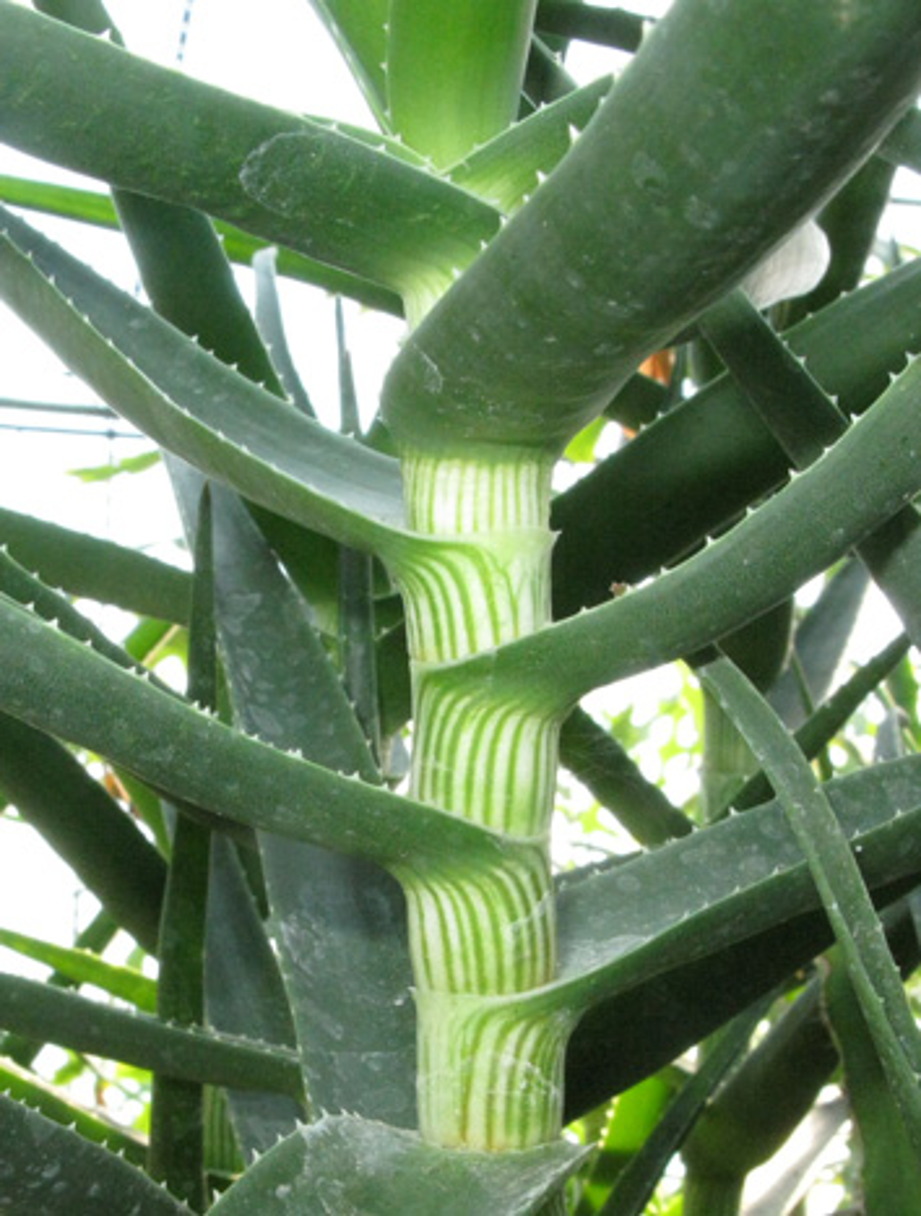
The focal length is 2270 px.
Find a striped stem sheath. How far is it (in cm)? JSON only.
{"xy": [487, 790], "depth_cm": 41.2}
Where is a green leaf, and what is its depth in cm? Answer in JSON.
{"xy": [303, 876], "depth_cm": 44.3}
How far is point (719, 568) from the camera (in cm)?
39.2
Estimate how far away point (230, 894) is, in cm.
54.1
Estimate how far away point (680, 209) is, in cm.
33.3
